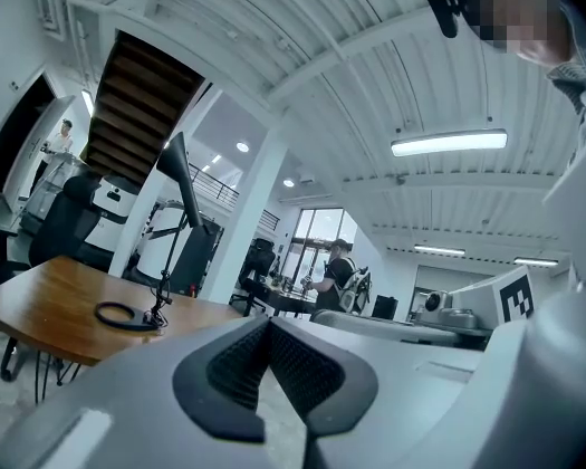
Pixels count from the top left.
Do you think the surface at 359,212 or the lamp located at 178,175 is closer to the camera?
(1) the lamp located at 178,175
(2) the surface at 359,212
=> 1
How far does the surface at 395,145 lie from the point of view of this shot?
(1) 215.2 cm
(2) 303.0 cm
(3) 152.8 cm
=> 3
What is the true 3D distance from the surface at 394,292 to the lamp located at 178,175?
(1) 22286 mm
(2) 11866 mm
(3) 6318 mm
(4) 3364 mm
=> 3
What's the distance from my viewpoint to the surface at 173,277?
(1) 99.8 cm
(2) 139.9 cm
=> 2
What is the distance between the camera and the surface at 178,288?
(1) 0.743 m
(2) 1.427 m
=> 2
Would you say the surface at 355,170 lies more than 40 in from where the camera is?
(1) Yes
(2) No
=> 1
